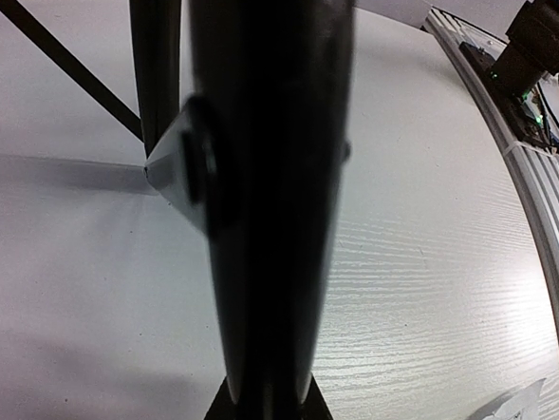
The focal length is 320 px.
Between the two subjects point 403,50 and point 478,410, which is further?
point 403,50

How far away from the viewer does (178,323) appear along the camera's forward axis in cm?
14.8

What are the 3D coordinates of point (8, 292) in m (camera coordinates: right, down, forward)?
(-0.148, 0.045, 0.129)

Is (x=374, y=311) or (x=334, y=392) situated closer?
(x=334, y=392)

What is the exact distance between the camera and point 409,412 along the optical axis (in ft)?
0.48

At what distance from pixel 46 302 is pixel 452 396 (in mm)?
237

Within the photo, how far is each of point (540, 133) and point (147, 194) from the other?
44.9 cm

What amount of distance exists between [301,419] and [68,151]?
206mm

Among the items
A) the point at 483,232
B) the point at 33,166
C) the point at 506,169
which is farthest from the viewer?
the point at 506,169

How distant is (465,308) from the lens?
188 millimetres

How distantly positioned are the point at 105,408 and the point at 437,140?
318mm

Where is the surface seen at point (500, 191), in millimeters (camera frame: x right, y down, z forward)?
(212, -18, 261)

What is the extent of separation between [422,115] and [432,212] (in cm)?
11.6

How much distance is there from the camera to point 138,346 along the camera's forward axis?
0.14 metres

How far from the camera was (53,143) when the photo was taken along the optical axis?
0.18m

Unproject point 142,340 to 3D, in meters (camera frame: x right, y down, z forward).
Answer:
(-0.066, 0.064, 0.139)

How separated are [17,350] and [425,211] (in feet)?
0.90

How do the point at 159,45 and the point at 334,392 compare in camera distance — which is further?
the point at 334,392

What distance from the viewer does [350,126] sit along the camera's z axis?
0.25m

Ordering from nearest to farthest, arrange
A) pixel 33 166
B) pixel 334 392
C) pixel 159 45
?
pixel 159 45 < pixel 334 392 < pixel 33 166

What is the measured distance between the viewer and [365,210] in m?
0.21

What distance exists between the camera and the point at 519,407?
5.99 inches

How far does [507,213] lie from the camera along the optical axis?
0.814 ft
